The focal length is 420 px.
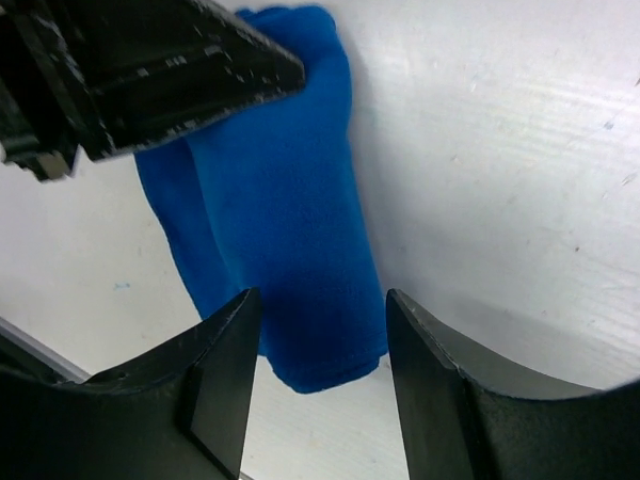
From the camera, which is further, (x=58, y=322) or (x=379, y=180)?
(x=58, y=322)

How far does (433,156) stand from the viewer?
0.186 metres

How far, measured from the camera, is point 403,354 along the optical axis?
0.114 m

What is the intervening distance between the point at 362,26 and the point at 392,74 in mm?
26

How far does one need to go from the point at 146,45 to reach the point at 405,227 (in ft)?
0.417

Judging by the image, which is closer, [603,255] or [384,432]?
[603,255]

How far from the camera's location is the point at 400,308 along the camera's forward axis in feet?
0.398

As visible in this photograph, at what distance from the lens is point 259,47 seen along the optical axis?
15.7 centimetres

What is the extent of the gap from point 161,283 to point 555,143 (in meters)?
0.228

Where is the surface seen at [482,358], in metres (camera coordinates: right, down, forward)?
(0.033, 0.024, 0.084)

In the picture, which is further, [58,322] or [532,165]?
[58,322]

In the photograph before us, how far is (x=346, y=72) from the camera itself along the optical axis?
0.590ft

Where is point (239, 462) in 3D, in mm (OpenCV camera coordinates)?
(-22, 61, 113)

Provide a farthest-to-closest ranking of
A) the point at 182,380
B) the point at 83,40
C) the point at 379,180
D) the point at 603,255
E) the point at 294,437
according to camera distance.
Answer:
the point at 294,437 → the point at 379,180 → the point at 603,255 → the point at 83,40 → the point at 182,380

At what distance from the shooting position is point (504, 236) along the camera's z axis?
0.179 m

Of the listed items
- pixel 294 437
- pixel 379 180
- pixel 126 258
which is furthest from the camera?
pixel 126 258

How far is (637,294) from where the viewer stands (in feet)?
0.529

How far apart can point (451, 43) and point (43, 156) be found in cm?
15.7

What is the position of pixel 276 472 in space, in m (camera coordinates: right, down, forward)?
(-0.026, 0.142, 0.252)

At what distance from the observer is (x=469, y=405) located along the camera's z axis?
0.062 m

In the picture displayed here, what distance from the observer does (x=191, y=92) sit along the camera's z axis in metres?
0.157

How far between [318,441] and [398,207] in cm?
14.1

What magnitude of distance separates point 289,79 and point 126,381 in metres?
0.134
